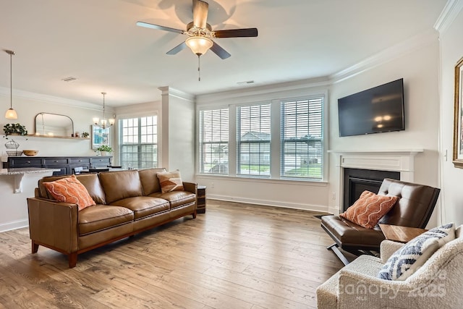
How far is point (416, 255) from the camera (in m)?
1.213
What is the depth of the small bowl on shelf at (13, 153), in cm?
560.5
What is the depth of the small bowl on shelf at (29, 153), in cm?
561.7
